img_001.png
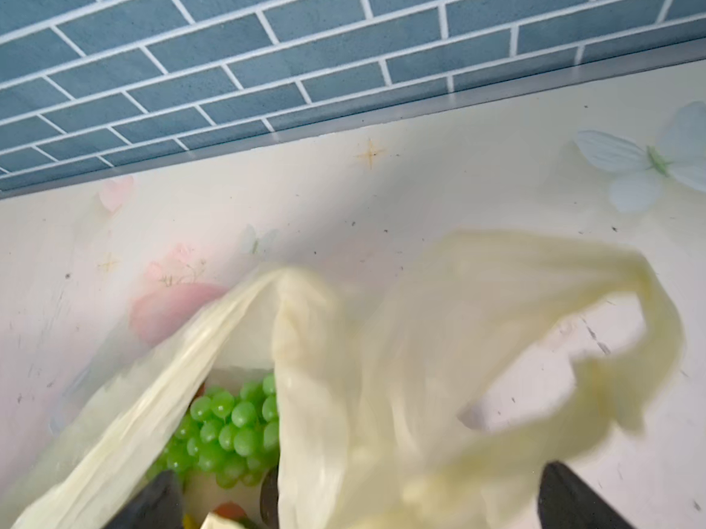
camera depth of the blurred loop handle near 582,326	12.6 in
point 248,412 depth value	12.8 in
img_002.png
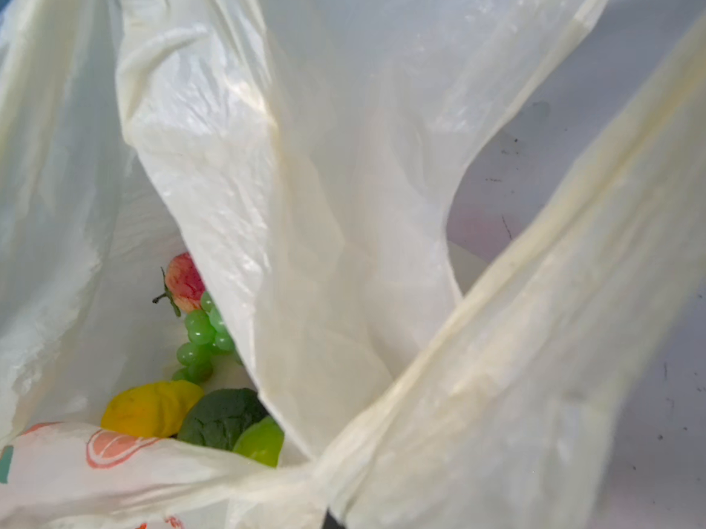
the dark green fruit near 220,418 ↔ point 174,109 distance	7.9 in
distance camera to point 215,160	3.8 in
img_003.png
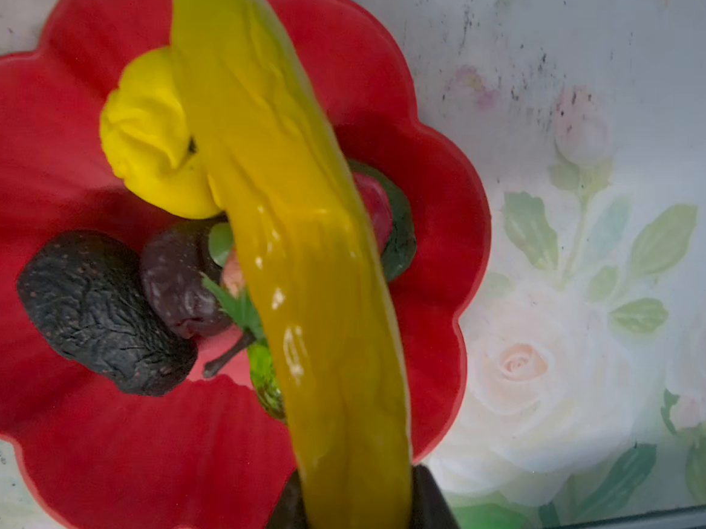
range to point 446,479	10.3 in
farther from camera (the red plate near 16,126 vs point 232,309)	the red plate near 16,126
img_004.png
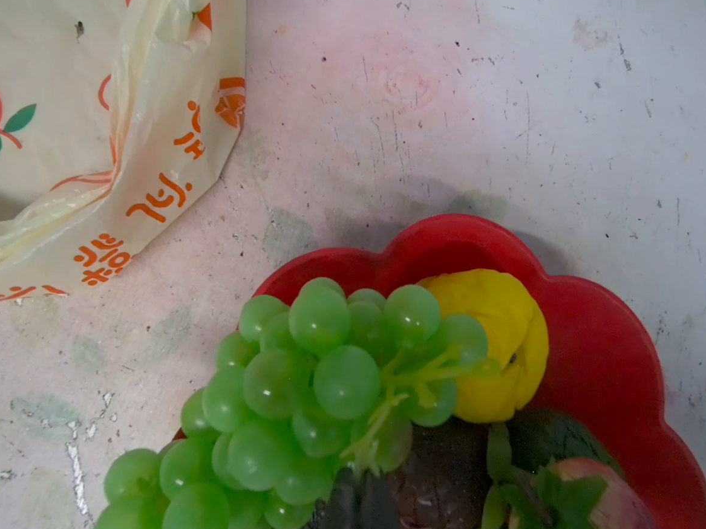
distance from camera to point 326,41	10.6 in
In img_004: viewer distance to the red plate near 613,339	8.6 in
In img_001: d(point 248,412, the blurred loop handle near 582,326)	10.6 in
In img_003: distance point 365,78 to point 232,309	4.5 in
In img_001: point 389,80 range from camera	17.0 in
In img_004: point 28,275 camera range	7.1 in
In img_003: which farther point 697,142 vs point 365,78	point 697,142
